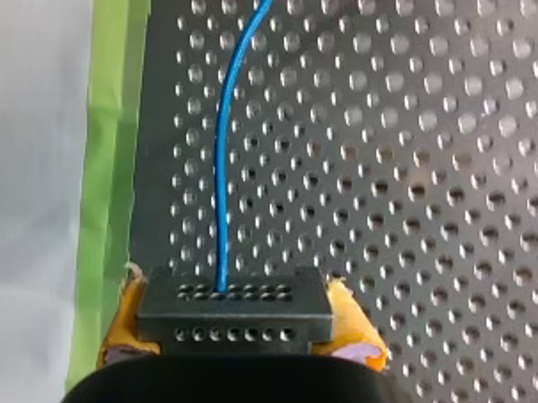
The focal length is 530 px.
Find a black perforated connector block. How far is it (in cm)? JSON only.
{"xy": [269, 316], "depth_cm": 10.7}
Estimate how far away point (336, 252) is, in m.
0.329
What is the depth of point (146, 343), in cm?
11.1
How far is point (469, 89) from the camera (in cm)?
28.5
